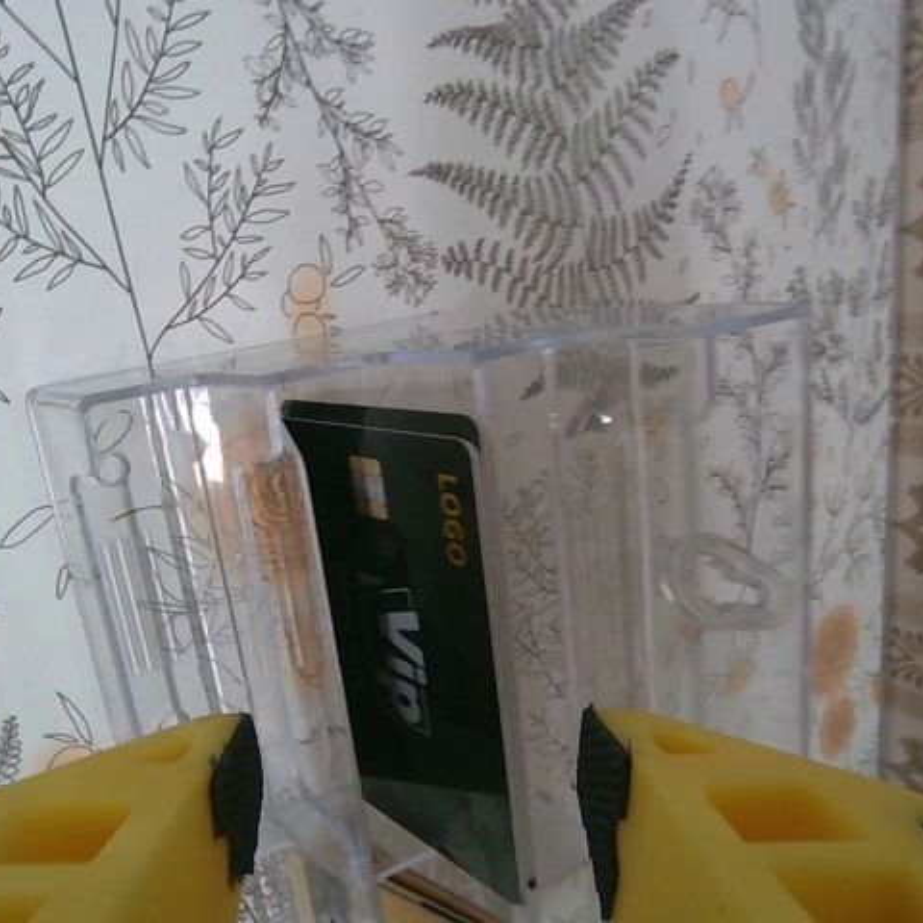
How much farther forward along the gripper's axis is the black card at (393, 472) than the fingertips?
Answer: ~39mm
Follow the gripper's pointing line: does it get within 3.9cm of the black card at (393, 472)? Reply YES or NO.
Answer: YES
